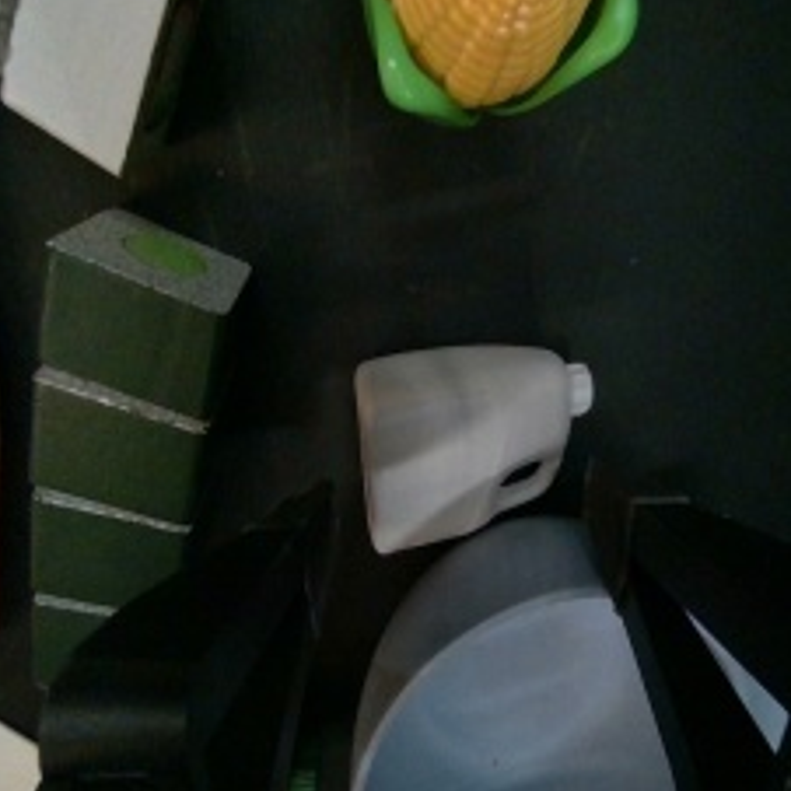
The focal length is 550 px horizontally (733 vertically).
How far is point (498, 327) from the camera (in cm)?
16.9
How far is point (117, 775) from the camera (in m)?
0.070
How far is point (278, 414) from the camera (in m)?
0.167
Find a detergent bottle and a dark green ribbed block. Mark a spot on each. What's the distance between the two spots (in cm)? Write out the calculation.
Detergent bottle: at (467, 449), depth ≈ 15.1 cm
Dark green ribbed block: at (127, 425), depth ≈ 12.4 cm
Difference in the image plane ≈ 7.9 cm
Depth difference = 15.1 - 12.4 = 2.7 cm
Distance = √(difference in the image plane² + depth difference²) = √(7.9² + 2.7²) = 8.3 cm
